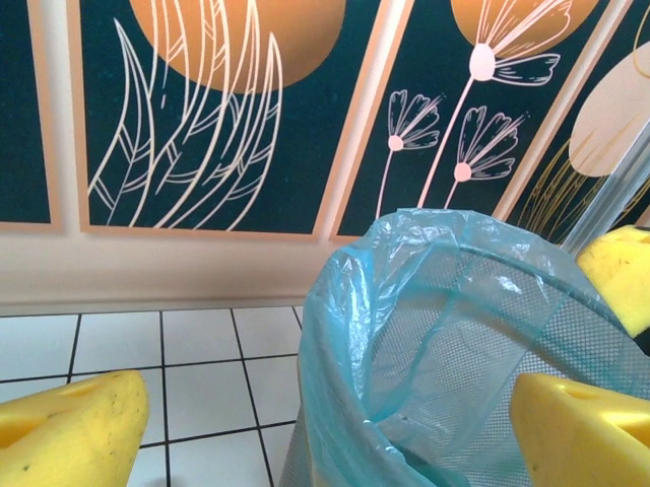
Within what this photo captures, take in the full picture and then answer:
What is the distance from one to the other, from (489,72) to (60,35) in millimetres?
527

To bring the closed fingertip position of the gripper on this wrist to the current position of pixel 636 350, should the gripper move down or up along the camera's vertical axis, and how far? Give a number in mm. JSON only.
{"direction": "down", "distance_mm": 43}

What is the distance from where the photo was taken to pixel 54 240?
0.50 meters

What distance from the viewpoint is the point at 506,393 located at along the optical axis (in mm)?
375

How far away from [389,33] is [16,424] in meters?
0.53

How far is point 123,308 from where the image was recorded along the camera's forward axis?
561 millimetres

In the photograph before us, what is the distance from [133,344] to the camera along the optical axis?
51.1cm

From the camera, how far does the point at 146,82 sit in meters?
0.44

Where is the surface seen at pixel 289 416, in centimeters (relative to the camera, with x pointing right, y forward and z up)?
(-4.0, 48.6, -20.7)

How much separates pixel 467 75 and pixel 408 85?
9.3 centimetres

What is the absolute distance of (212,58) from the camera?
17.46 inches

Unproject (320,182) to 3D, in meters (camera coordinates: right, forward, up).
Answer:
(-0.004, 0.584, 0.092)

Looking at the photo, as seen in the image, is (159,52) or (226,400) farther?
(226,400)

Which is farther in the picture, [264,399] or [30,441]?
[264,399]

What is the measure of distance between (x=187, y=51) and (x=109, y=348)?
366 millimetres

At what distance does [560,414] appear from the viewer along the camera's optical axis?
0.08 metres

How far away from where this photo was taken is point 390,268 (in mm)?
314

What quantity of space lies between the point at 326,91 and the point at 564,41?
37.0 cm

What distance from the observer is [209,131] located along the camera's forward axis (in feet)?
1.61

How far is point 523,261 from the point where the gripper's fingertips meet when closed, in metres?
0.30

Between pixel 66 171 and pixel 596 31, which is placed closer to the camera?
pixel 66 171

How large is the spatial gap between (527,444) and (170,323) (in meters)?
0.54

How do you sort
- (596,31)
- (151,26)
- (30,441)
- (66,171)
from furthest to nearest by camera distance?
(596,31) → (66,171) → (151,26) → (30,441)

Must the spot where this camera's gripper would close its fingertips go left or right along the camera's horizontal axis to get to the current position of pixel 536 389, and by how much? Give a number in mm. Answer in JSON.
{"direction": "right", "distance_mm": 43}

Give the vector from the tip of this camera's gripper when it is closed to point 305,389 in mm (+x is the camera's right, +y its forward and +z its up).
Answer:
(-11, 111, -39)

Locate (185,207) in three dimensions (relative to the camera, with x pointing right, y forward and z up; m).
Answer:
(-0.184, 0.537, 0.051)

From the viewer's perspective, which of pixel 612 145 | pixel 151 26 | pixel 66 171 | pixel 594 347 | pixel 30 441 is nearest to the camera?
pixel 30 441
